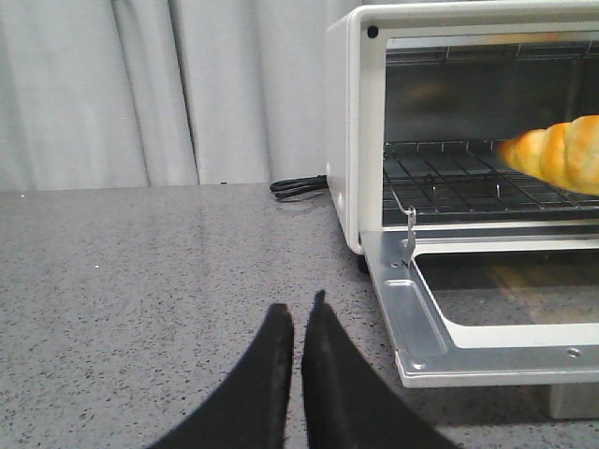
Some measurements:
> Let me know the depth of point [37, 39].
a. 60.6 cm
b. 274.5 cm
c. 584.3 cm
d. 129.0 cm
a. 60.6 cm
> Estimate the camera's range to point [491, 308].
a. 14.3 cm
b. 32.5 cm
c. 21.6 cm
b. 32.5 cm
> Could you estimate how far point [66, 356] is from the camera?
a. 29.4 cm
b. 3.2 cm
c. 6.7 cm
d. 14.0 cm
a. 29.4 cm
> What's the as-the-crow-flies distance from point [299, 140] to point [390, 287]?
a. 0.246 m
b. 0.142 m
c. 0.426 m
c. 0.426 m
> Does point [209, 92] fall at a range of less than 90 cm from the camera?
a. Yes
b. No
a. Yes
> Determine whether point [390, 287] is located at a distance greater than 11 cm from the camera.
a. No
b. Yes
b. Yes
